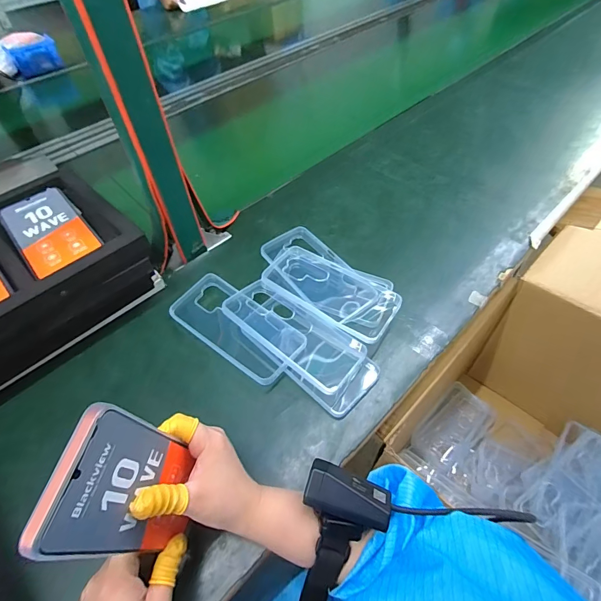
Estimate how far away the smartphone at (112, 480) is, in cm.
26.2
